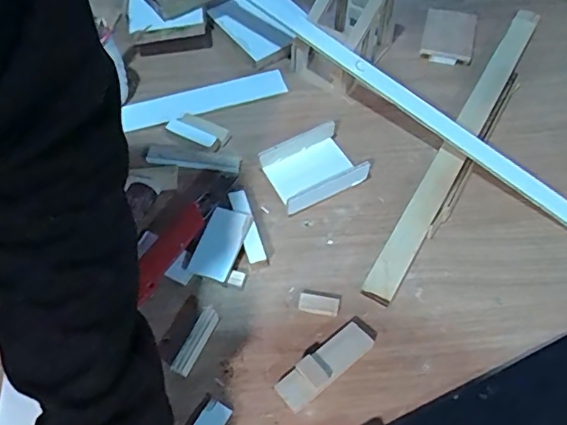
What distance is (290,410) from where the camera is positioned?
0.47m

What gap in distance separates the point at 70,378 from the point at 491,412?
1.155 ft

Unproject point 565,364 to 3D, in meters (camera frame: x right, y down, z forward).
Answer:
(0.259, 0.140, 0.497)

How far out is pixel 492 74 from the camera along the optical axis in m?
0.93

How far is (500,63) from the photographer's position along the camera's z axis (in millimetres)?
889

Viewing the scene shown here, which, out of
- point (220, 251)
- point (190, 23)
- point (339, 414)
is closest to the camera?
point (339, 414)

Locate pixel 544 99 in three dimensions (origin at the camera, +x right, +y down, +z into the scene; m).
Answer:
(0.331, -0.144, 0.686)

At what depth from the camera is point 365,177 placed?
0.61 meters

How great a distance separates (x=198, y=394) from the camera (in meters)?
0.48

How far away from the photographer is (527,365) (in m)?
0.49

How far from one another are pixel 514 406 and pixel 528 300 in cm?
10.9

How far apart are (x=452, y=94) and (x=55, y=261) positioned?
57.9 centimetres

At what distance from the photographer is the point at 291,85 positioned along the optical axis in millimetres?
696

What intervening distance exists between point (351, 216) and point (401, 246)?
0.218 ft

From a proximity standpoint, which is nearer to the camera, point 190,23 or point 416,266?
point 416,266

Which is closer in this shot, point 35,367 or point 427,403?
point 35,367

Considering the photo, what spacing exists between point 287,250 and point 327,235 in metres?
0.05

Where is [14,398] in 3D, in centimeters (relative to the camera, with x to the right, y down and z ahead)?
(-23.9, 16.5, 46.5)

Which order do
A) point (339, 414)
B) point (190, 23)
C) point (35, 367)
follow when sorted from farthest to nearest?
1. point (190, 23)
2. point (339, 414)
3. point (35, 367)

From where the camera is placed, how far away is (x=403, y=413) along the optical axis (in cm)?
47.1

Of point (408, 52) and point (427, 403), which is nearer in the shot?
point (427, 403)

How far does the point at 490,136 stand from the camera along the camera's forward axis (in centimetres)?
64.0

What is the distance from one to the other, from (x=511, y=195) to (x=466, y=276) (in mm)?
120
